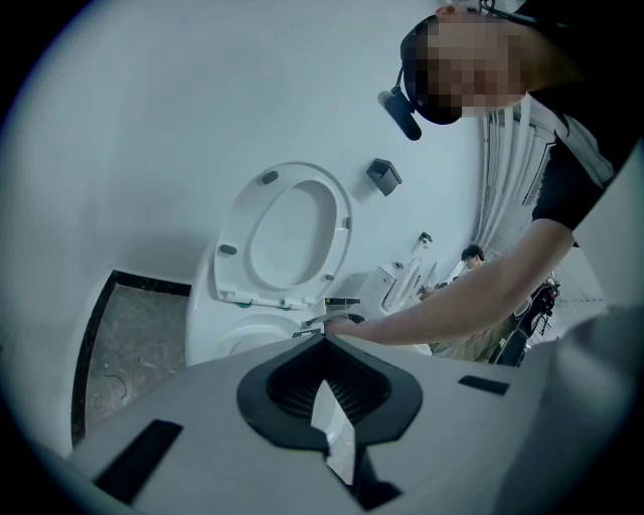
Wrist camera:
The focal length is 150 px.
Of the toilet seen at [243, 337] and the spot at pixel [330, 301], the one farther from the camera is the spot at pixel [330, 301].
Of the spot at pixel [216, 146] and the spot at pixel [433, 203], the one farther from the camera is the spot at pixel [433, 203].
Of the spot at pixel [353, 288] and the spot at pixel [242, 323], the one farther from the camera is the spot at pixel [353, 288].
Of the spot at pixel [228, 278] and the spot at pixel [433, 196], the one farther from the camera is the spot at pixel [433, 196].
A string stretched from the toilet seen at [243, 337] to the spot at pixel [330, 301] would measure 98 centimeters.
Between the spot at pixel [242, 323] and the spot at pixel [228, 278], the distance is 15 centimeters.
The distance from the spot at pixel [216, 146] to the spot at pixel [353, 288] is 139 centimeters.
